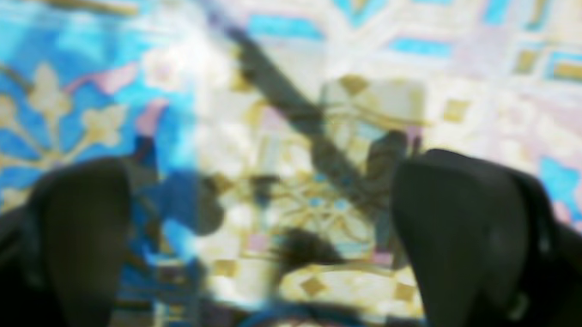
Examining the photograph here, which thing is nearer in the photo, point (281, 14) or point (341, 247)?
point (281, 14)

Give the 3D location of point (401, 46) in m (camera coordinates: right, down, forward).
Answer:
(0.033, -0.034, 0.143)

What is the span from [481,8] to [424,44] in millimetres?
18

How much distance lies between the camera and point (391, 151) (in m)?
0.155

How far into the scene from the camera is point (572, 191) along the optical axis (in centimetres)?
15.9

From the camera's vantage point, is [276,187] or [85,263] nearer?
[85,263]

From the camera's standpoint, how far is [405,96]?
0.148 metres

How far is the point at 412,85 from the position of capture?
0.147 meters

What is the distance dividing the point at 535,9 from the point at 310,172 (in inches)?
3.19

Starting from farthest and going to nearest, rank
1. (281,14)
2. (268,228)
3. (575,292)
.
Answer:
(268,228) > (281,14) > (575,292)

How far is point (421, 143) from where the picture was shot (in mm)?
154

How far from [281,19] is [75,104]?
0.225 ft

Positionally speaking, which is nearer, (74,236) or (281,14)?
(74,236)

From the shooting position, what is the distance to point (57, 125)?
5.88 inches

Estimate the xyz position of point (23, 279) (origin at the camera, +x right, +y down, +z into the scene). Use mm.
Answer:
(-40, 17, 68)

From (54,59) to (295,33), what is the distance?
0.236 feet

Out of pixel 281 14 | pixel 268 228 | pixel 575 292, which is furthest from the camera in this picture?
pixel 268 228

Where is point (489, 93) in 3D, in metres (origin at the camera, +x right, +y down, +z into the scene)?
(0.062, -0.021, 0.148)

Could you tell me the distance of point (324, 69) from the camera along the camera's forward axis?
0.145 m

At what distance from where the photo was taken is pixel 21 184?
156 mm

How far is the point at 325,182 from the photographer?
0.518 ft

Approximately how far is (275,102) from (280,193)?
0.102ft

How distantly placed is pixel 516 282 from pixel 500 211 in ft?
0.036
